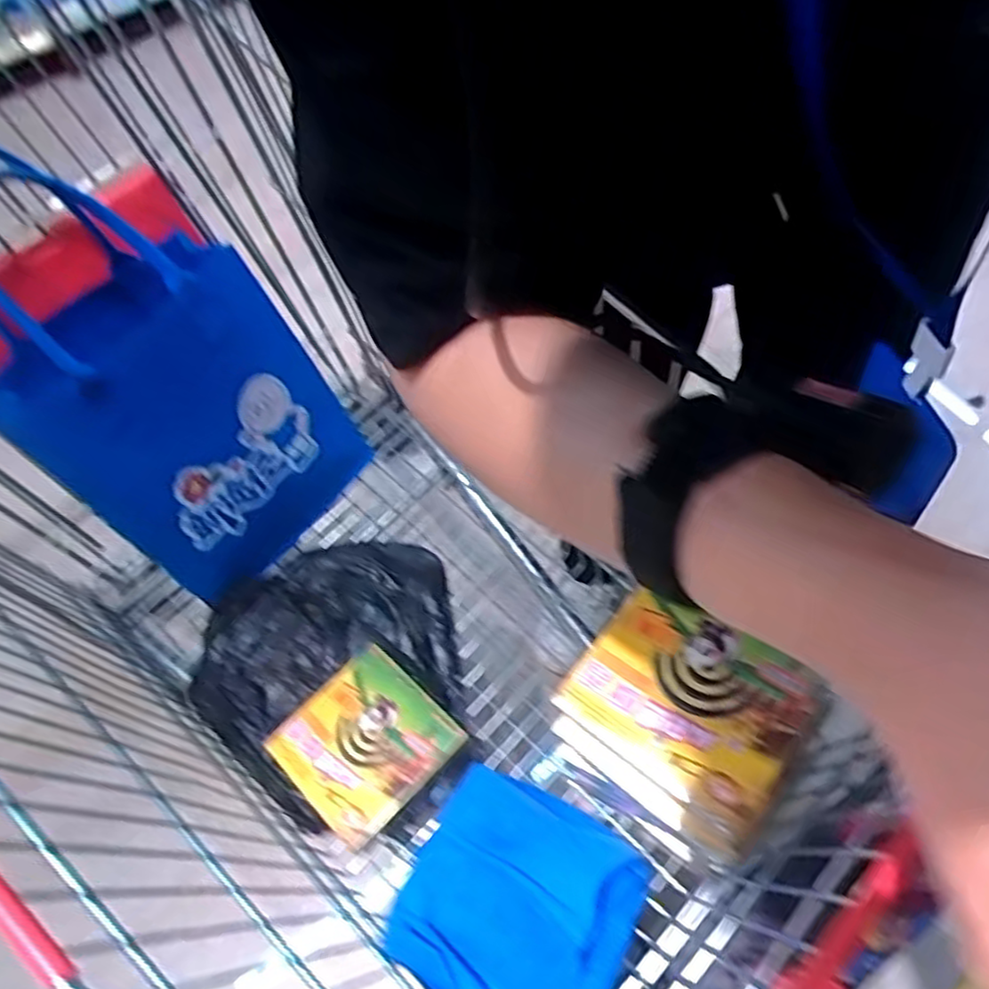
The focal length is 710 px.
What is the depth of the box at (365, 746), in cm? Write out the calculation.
Edge pixels: (305, 803), (421, 686)
Real size ~ 15.6 cm
Size in pixels = sqrt((421 - 305)**2 + (803 - 686)**2) = 165 px
Distance from the camera = focal length * real size / size in pixels = 710 * 15.6 / 165 = 67.1 cm
